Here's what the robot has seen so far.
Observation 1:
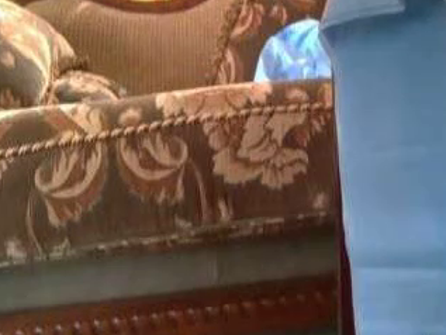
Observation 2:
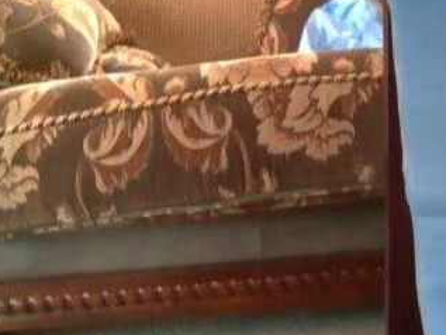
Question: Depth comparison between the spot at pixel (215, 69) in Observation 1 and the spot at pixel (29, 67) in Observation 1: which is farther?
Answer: The spot at pixel (215, 69) in Observation 1.

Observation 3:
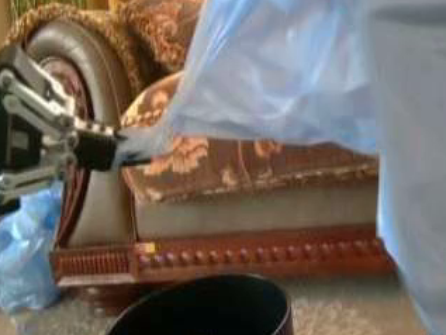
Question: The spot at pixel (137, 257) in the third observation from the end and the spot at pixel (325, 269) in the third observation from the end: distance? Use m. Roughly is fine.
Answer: 0.40 metres.

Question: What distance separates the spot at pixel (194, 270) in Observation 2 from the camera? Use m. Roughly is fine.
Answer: 0.99 metres.

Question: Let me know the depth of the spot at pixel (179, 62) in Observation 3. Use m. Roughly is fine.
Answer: 1.18 metres.

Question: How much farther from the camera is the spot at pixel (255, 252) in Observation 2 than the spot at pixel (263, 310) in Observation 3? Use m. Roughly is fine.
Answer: 0.37 metres.

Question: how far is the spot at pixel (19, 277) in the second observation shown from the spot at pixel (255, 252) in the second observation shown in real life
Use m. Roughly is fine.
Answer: 0.51 metres.

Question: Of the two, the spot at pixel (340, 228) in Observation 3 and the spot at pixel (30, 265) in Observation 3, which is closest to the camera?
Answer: The spot at pixel (340, 228) in Observation 3.

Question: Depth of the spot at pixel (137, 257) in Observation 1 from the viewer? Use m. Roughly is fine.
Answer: 0.97 metres.

